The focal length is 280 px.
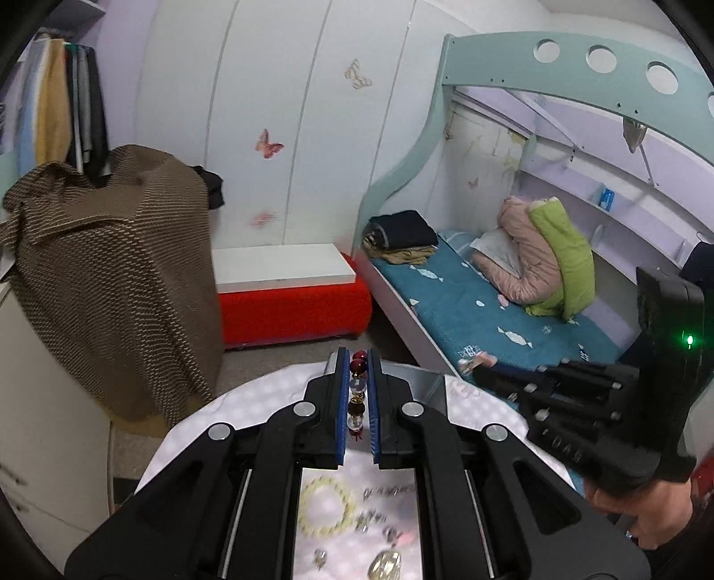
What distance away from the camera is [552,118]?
93.1 cm

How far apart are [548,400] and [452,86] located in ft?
4.88

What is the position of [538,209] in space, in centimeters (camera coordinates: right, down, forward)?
(89.4, -38.3, 109.7)

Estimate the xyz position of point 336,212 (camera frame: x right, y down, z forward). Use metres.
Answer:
(-0.106, -0.376, 1.337)

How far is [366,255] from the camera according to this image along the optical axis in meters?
1.36

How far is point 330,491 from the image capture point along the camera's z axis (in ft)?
0.76

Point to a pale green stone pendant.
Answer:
[386, 564]

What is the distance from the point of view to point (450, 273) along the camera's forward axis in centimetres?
130.5

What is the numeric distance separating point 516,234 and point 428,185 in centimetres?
55.2

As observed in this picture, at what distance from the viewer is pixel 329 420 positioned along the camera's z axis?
0.07 m

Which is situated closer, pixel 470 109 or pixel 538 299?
pixel 538 299

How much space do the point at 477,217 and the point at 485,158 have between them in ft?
1.37

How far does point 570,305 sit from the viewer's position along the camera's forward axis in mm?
1047

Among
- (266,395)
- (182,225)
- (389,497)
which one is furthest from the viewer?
(182,225)

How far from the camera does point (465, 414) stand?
1.119 ft

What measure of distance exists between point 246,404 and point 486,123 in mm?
1758

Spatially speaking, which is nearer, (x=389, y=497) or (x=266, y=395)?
(x=389, y=497)

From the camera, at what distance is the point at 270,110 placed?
93.2 cm
